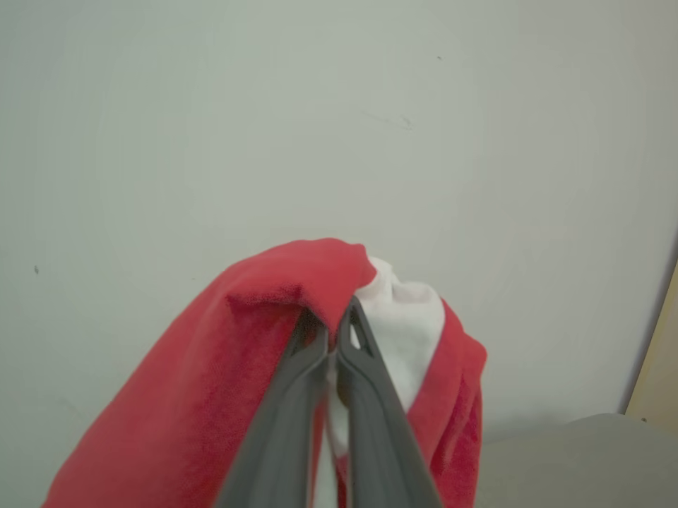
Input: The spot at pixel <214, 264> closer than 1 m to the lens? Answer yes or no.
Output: Yes.
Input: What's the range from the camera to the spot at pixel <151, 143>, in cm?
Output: 37 cm.
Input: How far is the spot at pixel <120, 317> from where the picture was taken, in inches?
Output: 15 in.
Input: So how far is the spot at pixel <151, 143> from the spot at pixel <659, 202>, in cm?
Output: 93 cm.
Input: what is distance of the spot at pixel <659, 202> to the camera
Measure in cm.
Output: 70 cm.
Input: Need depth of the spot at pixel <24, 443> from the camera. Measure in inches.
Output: 14 in.
